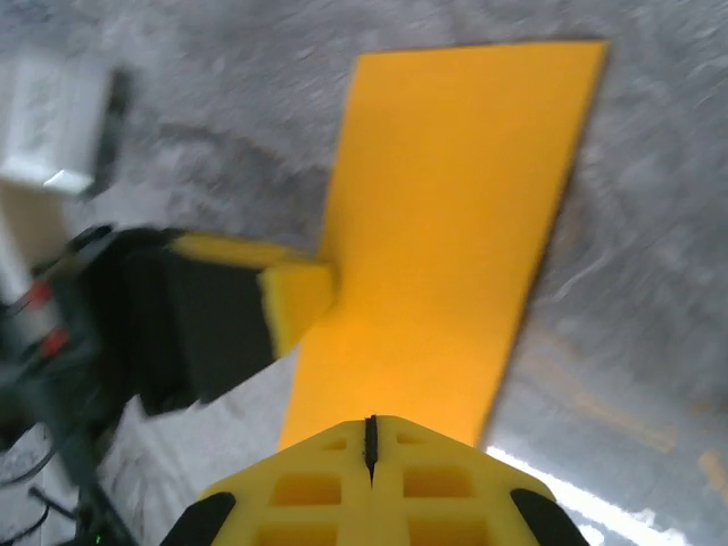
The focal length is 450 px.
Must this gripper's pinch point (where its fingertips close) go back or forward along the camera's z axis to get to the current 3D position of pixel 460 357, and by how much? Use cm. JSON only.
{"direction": "forward", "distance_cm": 5.7}

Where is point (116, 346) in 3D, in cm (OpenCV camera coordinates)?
(-8.1, 2.4, 14.3)

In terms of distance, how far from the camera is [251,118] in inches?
9.36

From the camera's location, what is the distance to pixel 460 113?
0.148 m

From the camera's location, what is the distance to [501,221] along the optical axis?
13.9 centimetres

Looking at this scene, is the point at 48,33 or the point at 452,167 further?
the point at 48,33

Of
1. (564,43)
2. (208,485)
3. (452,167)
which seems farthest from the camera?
(208,485)

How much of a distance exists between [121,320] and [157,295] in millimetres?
14

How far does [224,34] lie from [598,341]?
0.835ft

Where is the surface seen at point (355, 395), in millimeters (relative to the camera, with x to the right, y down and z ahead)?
(-4, 51, 184)

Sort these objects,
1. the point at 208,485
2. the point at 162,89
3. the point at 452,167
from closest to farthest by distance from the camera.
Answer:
the point at 452,167 → the point at 208,485 → the point at 162,89

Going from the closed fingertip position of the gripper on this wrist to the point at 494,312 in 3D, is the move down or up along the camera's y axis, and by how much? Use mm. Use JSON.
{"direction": "up", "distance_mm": 23}

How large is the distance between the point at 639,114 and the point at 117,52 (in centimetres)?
42.6

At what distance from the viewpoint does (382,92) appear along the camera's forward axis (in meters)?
0.172

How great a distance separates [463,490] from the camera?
0.069 metres

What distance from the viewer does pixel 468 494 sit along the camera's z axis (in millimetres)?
66

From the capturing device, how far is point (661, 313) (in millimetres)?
110

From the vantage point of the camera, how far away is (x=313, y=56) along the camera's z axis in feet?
0.662

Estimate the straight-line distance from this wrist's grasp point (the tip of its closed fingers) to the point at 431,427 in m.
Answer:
0.071

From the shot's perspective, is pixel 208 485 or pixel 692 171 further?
pixel 208 485

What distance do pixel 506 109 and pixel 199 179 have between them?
20.7 centimetres

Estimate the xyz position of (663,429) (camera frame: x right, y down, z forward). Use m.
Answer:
(0.075, 0.039, 0.110)

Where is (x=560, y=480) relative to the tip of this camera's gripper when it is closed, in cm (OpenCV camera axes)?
(5.5, 2.5, 3.4)

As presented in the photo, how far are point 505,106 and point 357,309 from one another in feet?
0.307

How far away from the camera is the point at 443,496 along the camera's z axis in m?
0.073

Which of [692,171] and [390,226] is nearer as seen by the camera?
[692,171]

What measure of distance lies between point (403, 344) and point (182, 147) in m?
0.219
